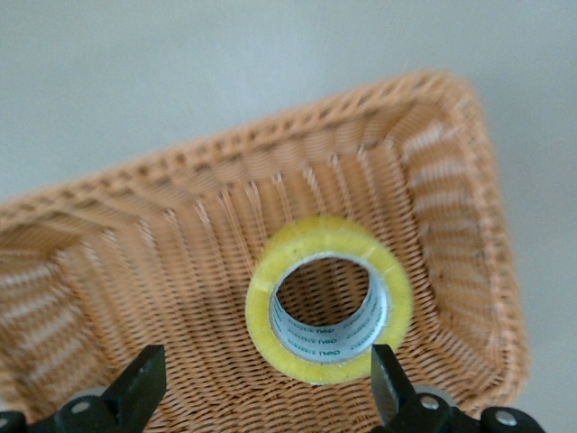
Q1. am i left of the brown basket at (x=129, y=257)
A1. No

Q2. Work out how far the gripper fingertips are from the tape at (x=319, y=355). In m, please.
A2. Around 0.095 meters, I'd say.

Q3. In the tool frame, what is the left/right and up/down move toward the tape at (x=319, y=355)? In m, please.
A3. Move the gripper 0.030 meters right and 0.041 meters down.

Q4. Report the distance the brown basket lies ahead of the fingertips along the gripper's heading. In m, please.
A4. About 0.106 meters, forward only.

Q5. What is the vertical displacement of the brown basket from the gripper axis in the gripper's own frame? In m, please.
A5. A correction of 0.024 meters up.

